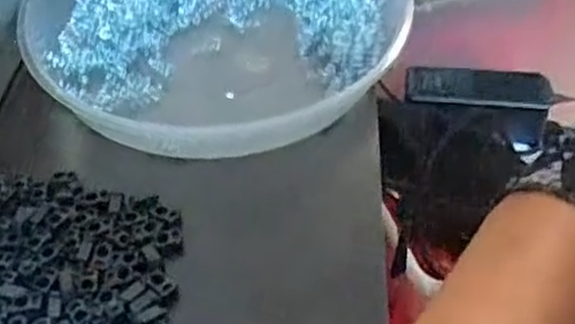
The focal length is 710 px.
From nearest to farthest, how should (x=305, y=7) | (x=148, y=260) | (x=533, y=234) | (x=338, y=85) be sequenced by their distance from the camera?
(x=533, y=234), (x=148, y=260), (x=338, y=85), (x=305, y=7)

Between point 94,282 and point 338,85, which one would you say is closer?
point 94,282

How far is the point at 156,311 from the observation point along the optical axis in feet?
1.041

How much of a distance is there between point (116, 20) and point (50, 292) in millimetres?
204

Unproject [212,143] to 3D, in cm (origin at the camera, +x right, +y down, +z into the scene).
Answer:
(-4.1, -1.0, 38.3)

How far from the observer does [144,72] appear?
0.427 m

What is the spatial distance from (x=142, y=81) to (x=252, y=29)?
0.278 feet

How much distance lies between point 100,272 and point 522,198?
19.2 centimetres

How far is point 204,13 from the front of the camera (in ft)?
1.528

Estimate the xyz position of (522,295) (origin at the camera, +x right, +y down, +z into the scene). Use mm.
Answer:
(85, 49, 275)

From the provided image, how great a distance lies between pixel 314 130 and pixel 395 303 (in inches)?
5.87

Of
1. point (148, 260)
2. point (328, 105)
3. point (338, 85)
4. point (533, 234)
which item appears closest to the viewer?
point (533, 234)

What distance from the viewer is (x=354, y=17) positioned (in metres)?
0.446

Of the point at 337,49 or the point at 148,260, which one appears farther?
the point at 337,49

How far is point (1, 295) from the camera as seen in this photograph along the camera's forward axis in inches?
12.53

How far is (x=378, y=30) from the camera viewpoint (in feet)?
1.435

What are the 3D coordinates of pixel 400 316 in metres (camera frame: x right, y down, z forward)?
(0.072, 0.099, 0.474)

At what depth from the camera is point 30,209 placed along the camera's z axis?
35.2 centimetres

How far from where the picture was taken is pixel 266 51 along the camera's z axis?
44.8 cm

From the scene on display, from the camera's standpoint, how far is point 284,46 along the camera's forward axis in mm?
448

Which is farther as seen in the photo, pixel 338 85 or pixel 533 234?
pixel 338 85

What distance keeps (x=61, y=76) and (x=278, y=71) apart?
132 millimetres

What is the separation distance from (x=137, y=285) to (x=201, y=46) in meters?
0.181
